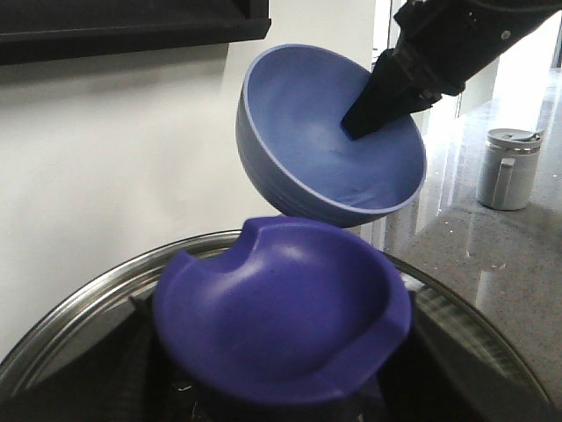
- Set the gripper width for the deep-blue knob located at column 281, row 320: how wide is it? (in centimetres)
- 4.8 centimetres
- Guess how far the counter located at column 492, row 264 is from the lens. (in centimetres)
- 61.0 centimetres
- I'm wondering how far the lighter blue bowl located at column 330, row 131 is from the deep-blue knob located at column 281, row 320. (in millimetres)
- 277 millimetres
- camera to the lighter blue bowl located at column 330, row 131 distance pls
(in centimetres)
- 35.3 centimetres
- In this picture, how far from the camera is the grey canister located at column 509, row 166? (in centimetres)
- 70.5 centimetres
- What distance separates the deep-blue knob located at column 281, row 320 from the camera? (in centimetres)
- 8.9 centimetres
